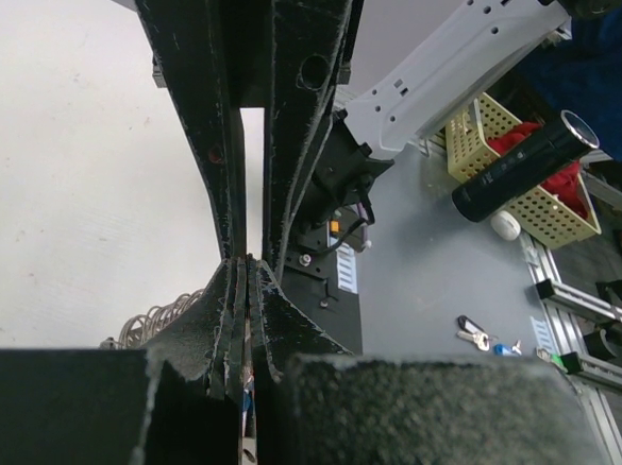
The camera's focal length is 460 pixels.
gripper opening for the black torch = 6.6 cm
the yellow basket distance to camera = 81.8 cm
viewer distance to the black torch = 64.1 cm
